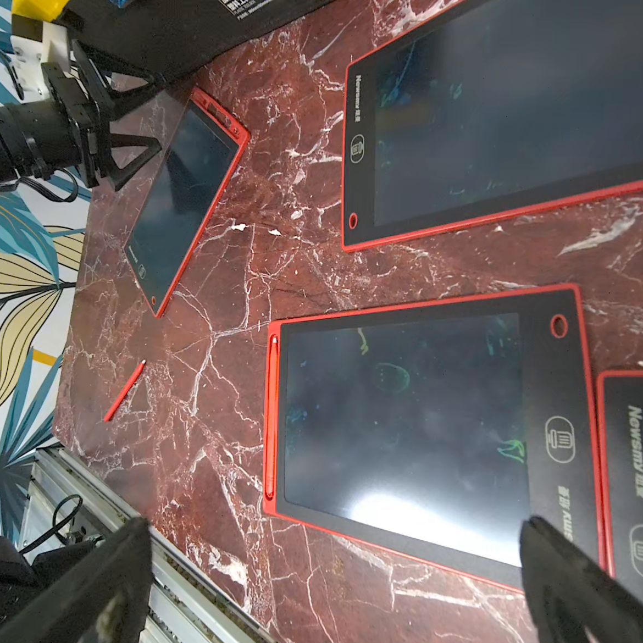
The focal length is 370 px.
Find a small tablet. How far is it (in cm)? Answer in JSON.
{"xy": [427, 404], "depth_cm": 22.5}
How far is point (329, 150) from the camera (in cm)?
30.3
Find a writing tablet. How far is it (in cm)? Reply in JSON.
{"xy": [530, 106], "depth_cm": 20.9}
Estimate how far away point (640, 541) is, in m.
0.160
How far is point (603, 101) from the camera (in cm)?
18.8
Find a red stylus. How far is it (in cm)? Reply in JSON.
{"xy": [138, 372], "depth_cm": 45.0}
